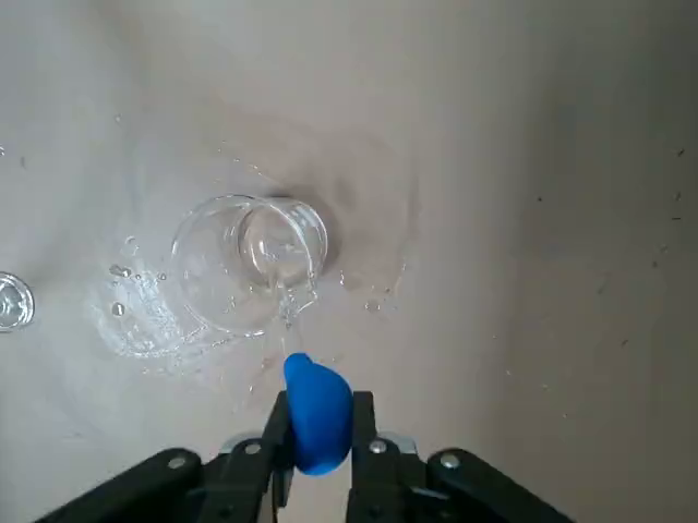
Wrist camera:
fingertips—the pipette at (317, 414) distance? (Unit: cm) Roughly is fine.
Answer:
3
